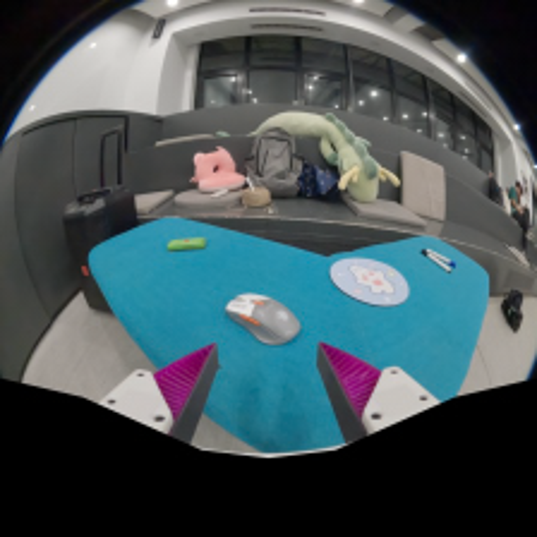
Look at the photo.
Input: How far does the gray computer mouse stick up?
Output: I'd say 3.4 cm.
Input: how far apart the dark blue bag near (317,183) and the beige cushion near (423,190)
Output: They're about 84.3 cm apart.
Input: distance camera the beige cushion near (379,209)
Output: About 100.5 cm from the camera.
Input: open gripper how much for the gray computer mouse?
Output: Probably around 6.4 cm.
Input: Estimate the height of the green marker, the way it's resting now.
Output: It's 2.4 cm tall.
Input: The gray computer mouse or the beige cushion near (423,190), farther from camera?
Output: Farther: the beige cushion
